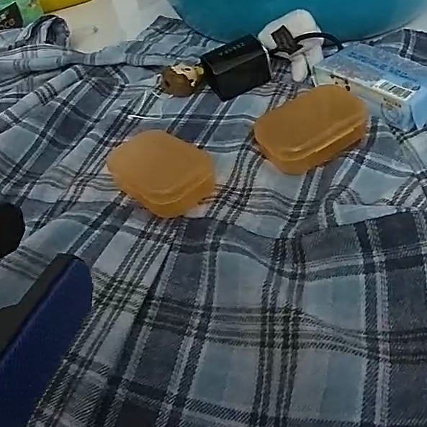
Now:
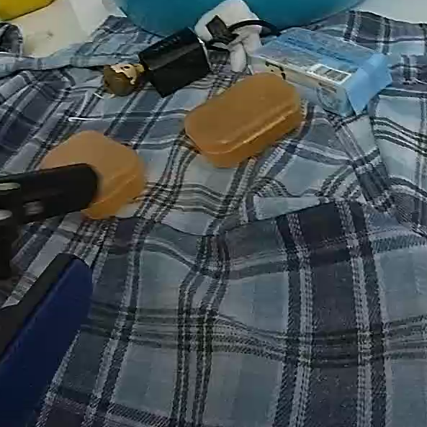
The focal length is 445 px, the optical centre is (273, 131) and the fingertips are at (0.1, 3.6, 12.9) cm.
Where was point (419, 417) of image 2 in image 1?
out of view
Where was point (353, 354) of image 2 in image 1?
out of view
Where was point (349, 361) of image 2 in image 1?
[424, 358]
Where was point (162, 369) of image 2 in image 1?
[242, 365]
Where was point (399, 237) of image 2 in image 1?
out of view
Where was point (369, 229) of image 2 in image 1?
out of view
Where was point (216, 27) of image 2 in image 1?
[281, 37]
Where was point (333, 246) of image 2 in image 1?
[408, 252]
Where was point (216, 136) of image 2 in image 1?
[287, 144]
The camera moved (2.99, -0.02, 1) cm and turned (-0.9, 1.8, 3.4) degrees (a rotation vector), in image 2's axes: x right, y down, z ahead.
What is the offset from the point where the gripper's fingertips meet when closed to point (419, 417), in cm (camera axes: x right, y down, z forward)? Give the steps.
In image 1: out of view, so can't triangulate
Depth ≈ 11.0 cm
Right of the camera ≈ 4.5 cm
Down from the camera ≈ 8.8 cm
Offset = (right, down, depth) - fingertips = (4.5, 8.8, 11.0) - (0.1, 3.6, 12.9) = (4.4, 5.2, -1.9) cm
Between the fingers? no
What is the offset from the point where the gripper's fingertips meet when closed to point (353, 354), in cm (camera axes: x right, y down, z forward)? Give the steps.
In image 1: out of view, so can't triangulate
Depth ≈ 13.5 cm
Right of the camera ≈ 2.7 cm
Down from the camera ≈ 7.6 cm
Offset = (right, down, depth) - fingertips = (2.7, 7.6, 13.5) - (0.1, 3.6, 12.9) = (2.6, 4.0, 0.6) cm
Between the fingers? no
